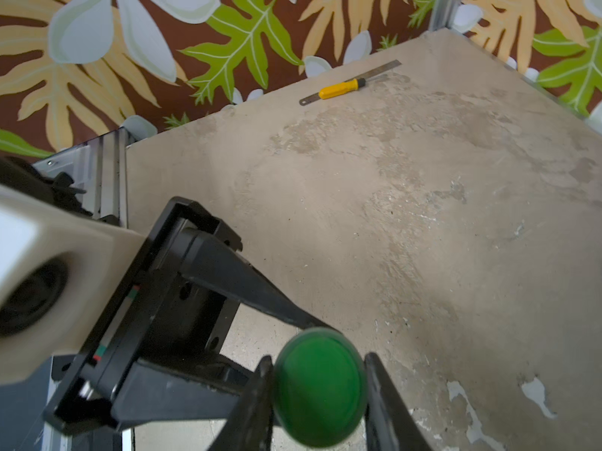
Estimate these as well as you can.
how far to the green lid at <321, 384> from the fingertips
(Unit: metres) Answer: 0.011
